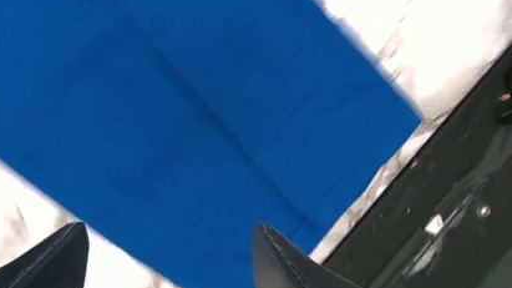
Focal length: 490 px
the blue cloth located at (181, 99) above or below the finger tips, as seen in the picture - above
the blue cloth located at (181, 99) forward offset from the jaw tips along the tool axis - 16.9 cm
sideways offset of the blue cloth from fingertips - 0.3 cm right
